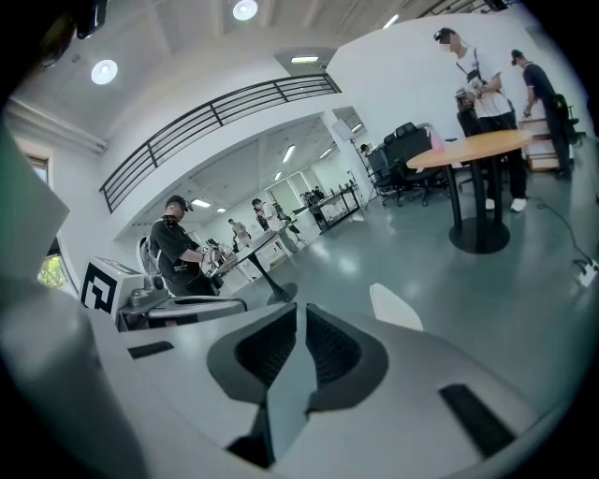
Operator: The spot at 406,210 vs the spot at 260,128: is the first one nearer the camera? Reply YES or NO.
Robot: YES.
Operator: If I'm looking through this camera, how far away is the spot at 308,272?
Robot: 6.2ft.
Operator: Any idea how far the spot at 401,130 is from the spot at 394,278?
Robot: Roughly 7.2ft in a straight line.
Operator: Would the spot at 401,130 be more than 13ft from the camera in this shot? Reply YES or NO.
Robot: NO.
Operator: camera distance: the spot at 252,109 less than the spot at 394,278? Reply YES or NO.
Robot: NO.
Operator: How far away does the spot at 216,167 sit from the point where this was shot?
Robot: About 9.5ft from the camera.
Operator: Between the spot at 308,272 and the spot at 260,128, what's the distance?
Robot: My estimate is 8.8ft.
